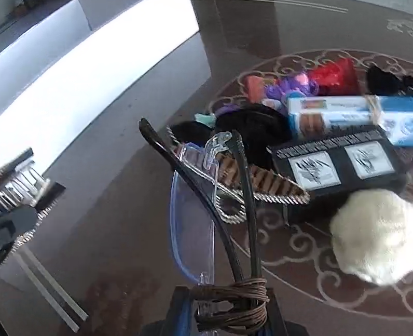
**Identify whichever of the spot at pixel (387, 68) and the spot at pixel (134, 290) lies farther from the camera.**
the spot at pixel (387, 68)

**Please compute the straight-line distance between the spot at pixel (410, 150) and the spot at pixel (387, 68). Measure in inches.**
approx. 5.5 inches

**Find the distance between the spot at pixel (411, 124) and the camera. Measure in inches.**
approx. 9.0 inches

